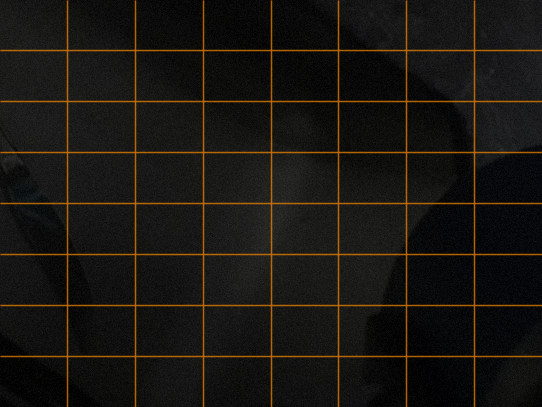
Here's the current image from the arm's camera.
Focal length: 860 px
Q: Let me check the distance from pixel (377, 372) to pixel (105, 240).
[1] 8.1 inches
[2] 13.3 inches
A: 2
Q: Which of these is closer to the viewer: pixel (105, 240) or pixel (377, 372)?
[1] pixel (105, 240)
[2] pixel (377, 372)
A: 2
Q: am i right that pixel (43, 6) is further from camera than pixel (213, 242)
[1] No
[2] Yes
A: 1
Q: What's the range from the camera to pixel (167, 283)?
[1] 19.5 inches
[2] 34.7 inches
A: 1
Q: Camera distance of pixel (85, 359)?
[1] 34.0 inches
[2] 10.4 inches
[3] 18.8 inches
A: 3
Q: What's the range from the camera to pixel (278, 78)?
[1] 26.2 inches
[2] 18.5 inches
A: 2
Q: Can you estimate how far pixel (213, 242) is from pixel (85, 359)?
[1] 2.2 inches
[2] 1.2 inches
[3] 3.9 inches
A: 3
